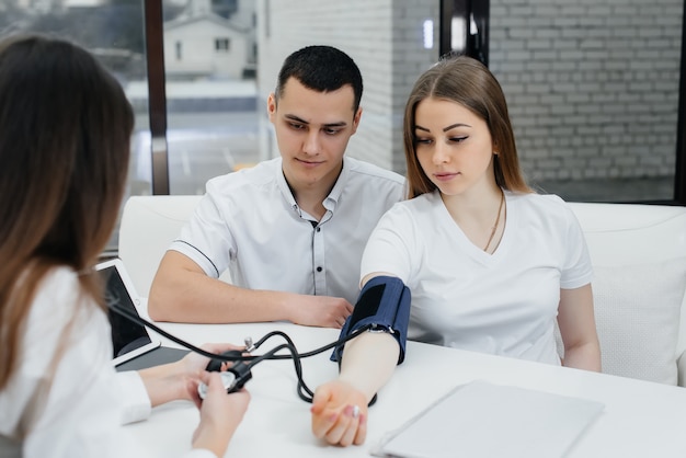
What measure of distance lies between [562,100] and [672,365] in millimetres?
2882

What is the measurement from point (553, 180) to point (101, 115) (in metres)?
4.19

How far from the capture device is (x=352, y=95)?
76.4 inches

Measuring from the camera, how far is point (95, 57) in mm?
892

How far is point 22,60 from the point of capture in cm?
82

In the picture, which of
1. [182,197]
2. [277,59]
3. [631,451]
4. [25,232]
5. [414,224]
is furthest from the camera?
[277,59]

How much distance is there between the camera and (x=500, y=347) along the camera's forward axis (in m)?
1.62

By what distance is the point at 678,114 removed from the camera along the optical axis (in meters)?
3.81

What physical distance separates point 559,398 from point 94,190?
0.75m

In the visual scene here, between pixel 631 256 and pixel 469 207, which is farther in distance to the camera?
pixel 631 256

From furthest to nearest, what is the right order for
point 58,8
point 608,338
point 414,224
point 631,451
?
point 58,8
point 608,338
point 414,224
point 631,451

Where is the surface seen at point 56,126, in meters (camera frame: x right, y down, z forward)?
(-0.29, -0.10, 0.82)

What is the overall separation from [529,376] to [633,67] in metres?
3.62

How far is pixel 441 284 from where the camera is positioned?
160 centimetres

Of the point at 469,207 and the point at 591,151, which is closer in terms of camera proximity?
the point at 469,207

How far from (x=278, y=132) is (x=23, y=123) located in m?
1.16

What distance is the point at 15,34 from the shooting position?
88cm

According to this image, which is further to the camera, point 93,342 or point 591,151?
point 591,151

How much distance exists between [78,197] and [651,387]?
3.01ft

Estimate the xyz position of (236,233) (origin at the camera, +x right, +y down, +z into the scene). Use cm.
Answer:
(-26, 1, 202)

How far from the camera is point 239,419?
42.6 inches

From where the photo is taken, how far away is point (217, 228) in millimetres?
1987

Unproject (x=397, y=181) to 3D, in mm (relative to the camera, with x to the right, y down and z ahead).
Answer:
(139, -122, 2098)
